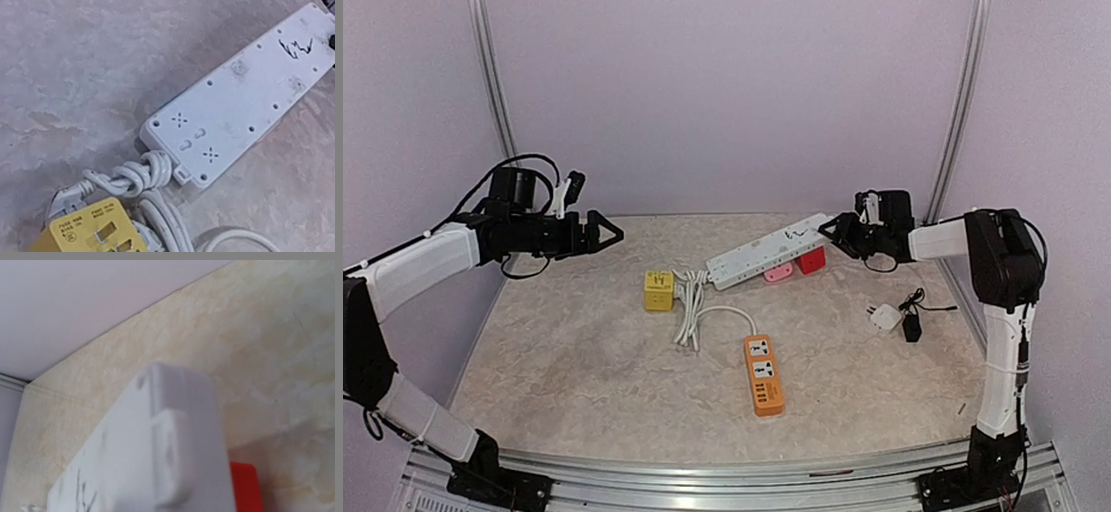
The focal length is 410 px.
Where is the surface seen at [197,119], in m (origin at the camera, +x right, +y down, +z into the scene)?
(0.027, -0.006, 0.372)

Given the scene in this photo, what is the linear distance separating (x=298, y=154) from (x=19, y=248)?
0.35m

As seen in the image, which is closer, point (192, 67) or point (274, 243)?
point (274, 243)

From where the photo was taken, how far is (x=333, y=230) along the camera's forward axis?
465 mm

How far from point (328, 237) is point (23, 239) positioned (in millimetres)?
345

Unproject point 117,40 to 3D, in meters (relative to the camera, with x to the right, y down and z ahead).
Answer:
(-0.055, -0.096, 0.454)

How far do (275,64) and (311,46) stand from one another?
6.8 cm

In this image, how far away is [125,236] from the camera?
27.1cm

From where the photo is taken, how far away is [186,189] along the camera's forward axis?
39.3cm

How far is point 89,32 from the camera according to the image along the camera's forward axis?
0.44 meters

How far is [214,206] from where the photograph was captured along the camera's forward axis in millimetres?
398

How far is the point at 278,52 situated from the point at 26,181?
0.962 ft

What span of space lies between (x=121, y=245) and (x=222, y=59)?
322 millimetres

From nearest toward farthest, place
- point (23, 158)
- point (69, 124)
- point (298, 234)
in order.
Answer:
point (23, 158)
point (69, 124)
point (298, 234)

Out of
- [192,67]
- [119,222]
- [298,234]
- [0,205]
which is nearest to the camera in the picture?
[119,222]

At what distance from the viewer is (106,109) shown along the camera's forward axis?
39.7 centimetres

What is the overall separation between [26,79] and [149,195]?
0.529 ft

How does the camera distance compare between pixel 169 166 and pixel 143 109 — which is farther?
pixel 143 109

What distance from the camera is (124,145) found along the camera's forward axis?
0.39m

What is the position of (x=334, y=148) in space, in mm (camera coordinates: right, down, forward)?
(234, 28, 550)

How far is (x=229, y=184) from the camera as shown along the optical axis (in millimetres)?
422

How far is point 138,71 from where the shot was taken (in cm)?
44.4
